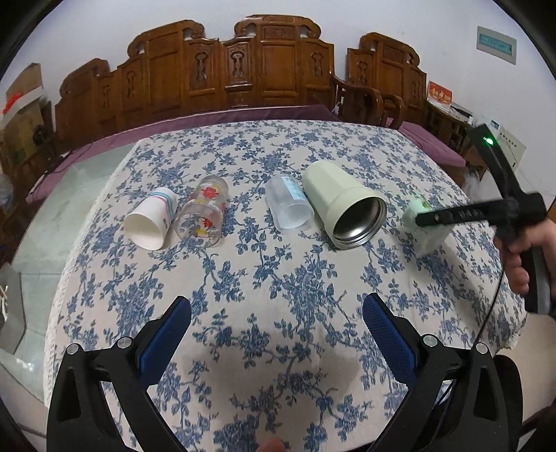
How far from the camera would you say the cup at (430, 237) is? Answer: 0.232 metres
